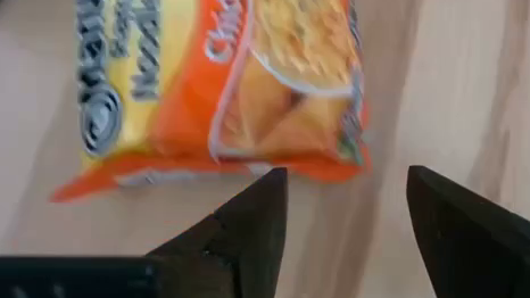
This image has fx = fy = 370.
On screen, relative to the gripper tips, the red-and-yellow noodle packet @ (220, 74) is higher.
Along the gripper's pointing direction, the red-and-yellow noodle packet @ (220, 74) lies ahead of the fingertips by 0.9 in.
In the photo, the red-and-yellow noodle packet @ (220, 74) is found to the left of the gripper.
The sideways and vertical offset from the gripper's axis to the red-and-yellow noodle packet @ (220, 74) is 1.6 in left and 1.1 in up.
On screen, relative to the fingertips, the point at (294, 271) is lower.
